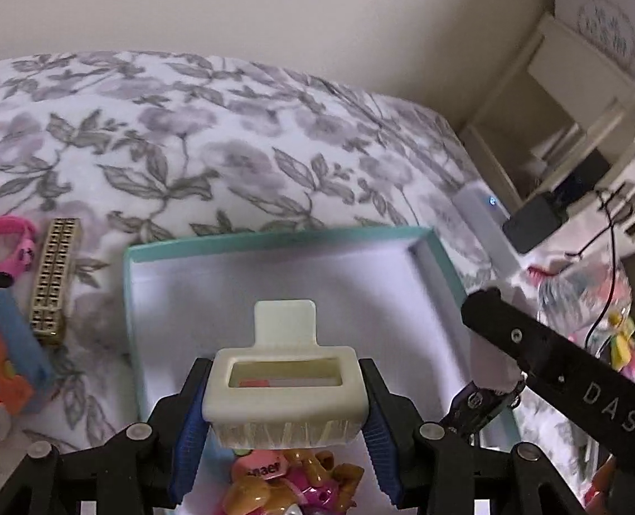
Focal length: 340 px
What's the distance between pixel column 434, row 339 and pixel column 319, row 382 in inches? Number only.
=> 6.4
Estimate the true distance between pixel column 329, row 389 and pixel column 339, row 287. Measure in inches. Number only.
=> 5.5
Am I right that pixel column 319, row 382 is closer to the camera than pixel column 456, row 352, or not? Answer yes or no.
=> yes
